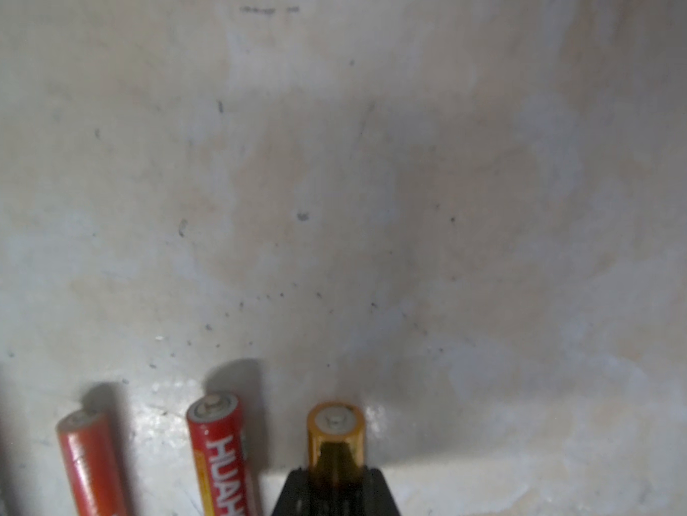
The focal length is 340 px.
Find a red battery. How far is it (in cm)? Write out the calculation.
Position in the image: (214, 417)
Opposite edges: (200, 490), (251, 483)
Apparent size = sqrt((251 - 200)^2 + (490 - 483)^2) = 51 px
Real size: about 1.3 cm
Distance = focal length * real size / apparent size = 340 * 1.3 / 51 = 8.7 cm
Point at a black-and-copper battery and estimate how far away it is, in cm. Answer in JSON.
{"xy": [335, 421], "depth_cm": 8.4}
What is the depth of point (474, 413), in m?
0.102
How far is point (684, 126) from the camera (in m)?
0.088
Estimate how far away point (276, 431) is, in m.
0.097
